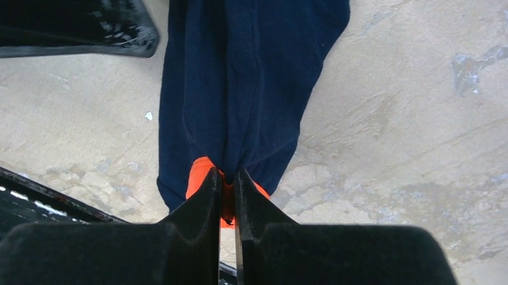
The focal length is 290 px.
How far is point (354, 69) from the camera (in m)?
0.198
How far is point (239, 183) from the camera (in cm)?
11.7
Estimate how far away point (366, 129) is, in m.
0.219
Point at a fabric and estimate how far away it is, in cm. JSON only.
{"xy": [256, 28], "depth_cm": 15.0}
